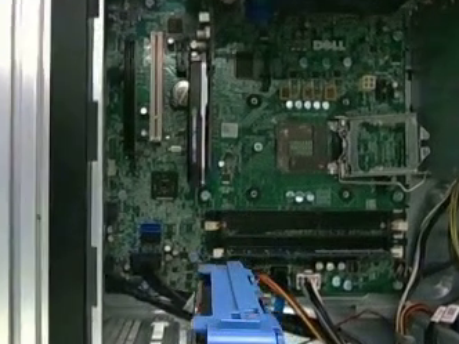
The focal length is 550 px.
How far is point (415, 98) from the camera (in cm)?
44.5
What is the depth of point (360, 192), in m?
0.445
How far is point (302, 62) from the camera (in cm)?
43.8
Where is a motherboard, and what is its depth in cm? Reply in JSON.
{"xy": [264, 138], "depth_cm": 44.4}
